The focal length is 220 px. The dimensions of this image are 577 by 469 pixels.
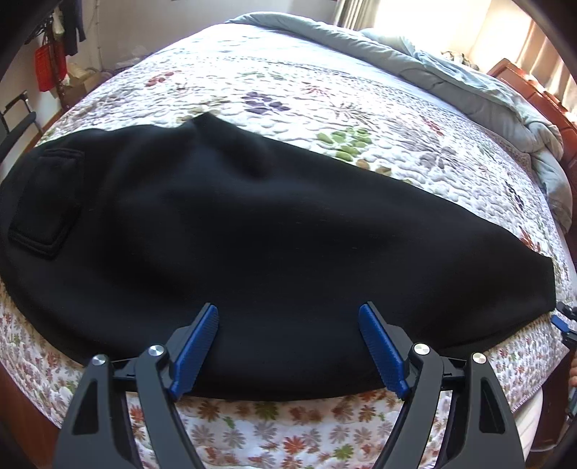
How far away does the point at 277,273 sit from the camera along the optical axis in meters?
0.128

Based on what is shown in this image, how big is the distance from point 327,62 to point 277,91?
16.77 inches

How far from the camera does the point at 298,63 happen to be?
45.3cm

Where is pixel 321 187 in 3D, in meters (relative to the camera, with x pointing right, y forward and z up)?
(0.024, 0.156, 0.042)

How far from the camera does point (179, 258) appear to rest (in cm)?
12.0

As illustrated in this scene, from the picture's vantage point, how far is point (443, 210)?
166mm

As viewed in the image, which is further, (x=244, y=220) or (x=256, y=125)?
(x=256, y=125)

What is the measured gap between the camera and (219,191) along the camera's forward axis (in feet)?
0.448

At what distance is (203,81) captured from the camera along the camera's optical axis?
289 mm

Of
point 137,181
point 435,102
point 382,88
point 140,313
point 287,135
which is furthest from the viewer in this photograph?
point 435,102

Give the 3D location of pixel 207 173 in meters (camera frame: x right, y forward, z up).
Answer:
(-0.057, 0.144, 0.051)

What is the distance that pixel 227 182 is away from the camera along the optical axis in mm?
142

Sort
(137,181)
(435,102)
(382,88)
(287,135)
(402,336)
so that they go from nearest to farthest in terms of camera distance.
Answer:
1. (402,336)
2. (137,181)
3. (287,135)
4. (382,88)
5. (435,102)

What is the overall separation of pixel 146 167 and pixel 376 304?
18.7 cm

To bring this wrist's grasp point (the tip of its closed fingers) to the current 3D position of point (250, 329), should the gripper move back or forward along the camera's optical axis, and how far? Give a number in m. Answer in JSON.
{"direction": "back", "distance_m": 0.019}

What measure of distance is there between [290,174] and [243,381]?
14.0 centimetres

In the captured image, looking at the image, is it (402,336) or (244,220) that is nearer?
(402,336)

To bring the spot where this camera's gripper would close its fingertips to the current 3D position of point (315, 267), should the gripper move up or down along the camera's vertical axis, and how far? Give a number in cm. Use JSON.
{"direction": "up", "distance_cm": 2.1}

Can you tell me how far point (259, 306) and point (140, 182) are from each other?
122mm

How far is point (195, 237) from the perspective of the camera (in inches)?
4.99

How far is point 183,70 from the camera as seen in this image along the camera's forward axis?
0.324 m

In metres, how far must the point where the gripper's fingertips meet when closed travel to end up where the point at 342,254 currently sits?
0.046

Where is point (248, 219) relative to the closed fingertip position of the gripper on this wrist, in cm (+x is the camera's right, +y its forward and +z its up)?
(-2.4, 0.3, 5.1)

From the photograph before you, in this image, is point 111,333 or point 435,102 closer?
point 111,333

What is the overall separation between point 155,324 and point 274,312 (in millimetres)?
70

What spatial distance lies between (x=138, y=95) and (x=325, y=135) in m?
0.336

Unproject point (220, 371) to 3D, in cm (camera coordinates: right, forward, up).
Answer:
(-3.4, 9.5, -6.4)
